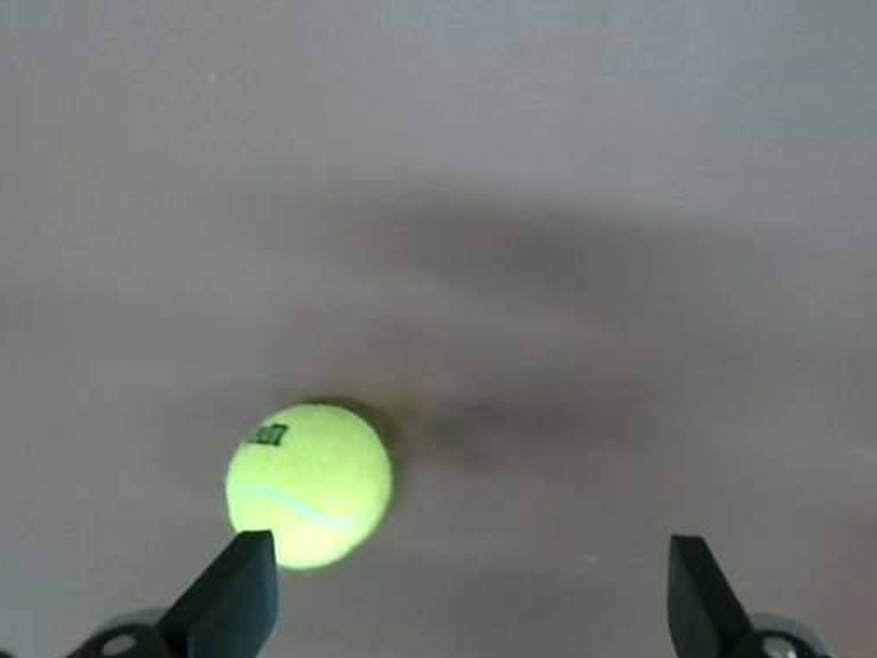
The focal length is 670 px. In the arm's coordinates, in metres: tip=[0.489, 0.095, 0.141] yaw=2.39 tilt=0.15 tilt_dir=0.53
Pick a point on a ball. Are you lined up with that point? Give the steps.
Ball: pixel (308, 487)
Where the gripper would land: (509, 358)
Offset right in the image ≈ -0.076 m
Offset up in the image ≈ -0.034 m
Image right, in the arm's axes = (cos(yaw), sin(yaw)) = (cos(2.39), sin(2.39)) = (-0.731, 0.683)
Image up, in the arm's axes = (-sin(yaw), cos(yaw)) = (-0.683, -0.731)
Move = offset right * image right + offset up * image up = -0.076 * (-0.731, 0.683) + (-0.034) * (-0.683, -0.731) = (0.079, -0.027) m
New position = tip + move = (0.489, 0.095) + (0.079, -0.027) = (0.568, 0.068) m
Distance to move = sqrt(0.079^2 + (-0.027)^2) = 0.083 m
Lined up (within 0.02 m)? 0.083 >= 0.02, so no
